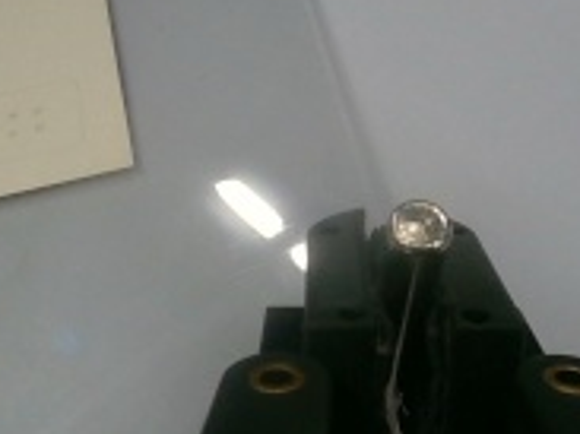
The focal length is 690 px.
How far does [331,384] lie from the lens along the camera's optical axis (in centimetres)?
7.9

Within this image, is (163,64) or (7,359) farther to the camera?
(163,64)

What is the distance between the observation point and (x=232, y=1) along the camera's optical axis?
0.658ft

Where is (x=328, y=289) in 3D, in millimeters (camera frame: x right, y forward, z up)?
(5, 87, -9)

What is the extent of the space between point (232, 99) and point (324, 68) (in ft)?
0.085

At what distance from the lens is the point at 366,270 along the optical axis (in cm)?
9.3

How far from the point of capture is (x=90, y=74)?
0.603 ft

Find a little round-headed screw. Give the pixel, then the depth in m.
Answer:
(423, 223), 0.098 m

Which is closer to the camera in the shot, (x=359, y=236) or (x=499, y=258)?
(x=359, y=236)

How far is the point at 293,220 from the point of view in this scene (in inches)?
6.04

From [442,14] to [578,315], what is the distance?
9.7 cm

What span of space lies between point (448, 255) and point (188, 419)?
0.202 ft

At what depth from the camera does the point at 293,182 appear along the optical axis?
160mm

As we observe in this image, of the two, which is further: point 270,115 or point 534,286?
point 270,115

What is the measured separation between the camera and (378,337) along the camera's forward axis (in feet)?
0.266

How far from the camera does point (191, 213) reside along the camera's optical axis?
15.6 cm

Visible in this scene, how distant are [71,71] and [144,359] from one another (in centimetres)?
8.8

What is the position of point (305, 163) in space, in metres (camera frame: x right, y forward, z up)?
(0.004, 0.163, 0.013)
